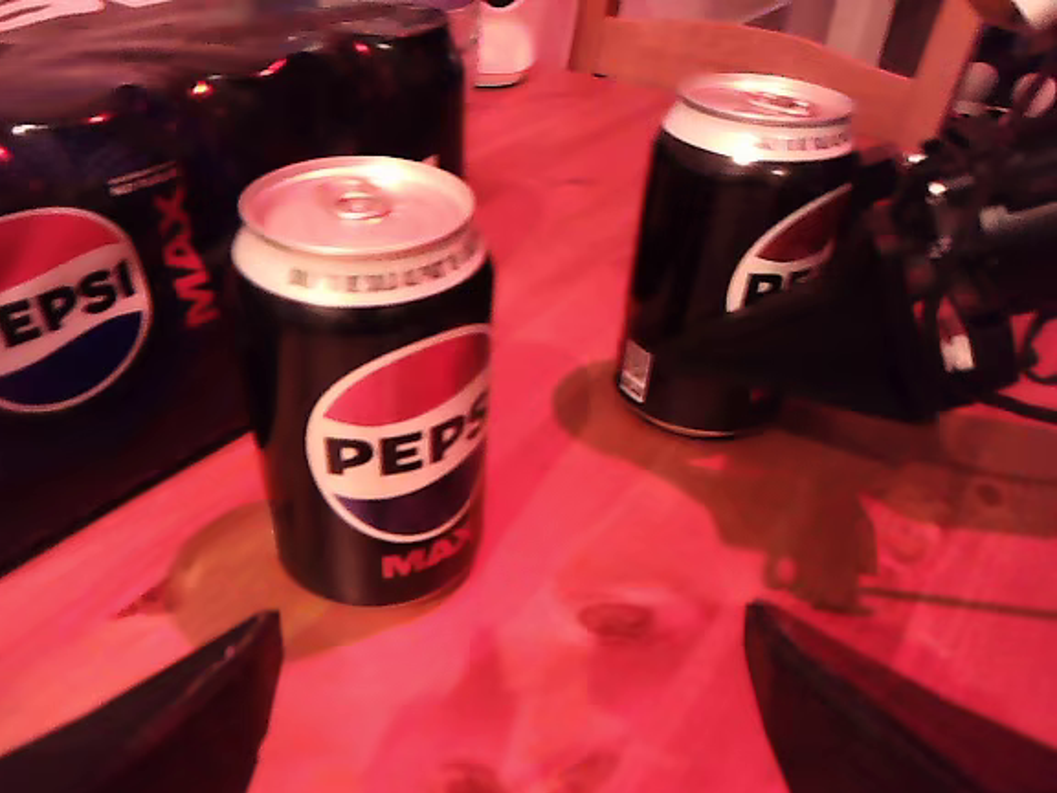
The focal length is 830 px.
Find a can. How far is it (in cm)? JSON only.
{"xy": [362, 265], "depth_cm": 17.9}
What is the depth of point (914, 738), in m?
0.088
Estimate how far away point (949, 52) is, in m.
0.603
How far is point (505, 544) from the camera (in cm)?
27.1
